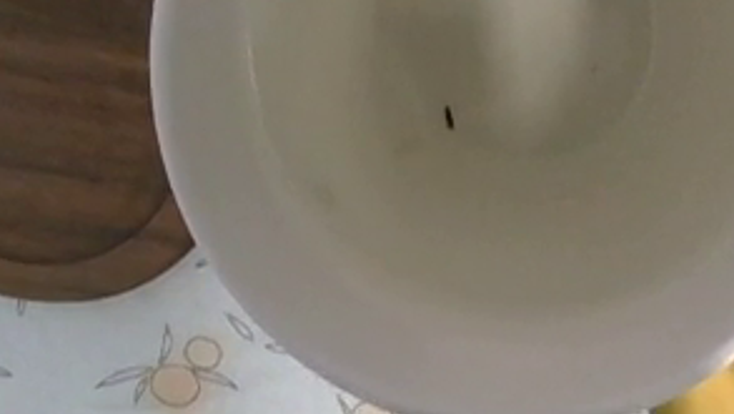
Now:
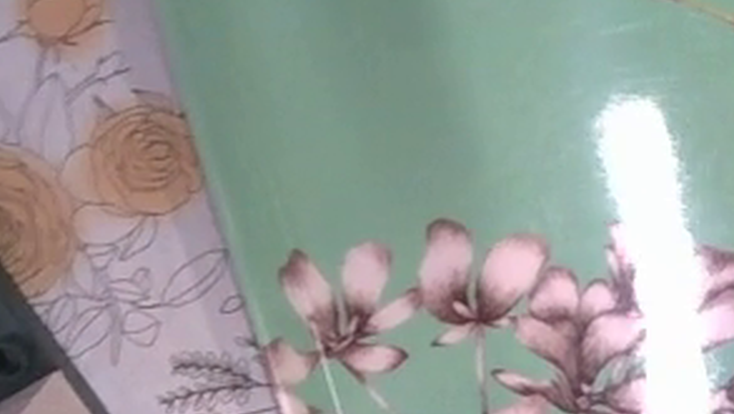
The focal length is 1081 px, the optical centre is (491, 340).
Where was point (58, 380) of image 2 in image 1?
out of view
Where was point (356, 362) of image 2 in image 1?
out of view
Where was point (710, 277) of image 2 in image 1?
out of view
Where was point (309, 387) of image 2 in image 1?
out of view
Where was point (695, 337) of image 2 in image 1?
out of view
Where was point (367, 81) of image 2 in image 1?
out of view
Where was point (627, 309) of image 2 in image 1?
out of view
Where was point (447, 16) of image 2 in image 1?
out of view
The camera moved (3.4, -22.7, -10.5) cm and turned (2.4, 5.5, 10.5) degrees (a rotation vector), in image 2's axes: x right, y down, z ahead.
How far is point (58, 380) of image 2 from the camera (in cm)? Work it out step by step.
Same point in image 1: out of view, so can't triangulate
Depth ≈ 25.8 cm
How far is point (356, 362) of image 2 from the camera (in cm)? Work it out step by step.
Same point in image 1: out of view, so can't triangulate
Depth ≈ 27.4 cm
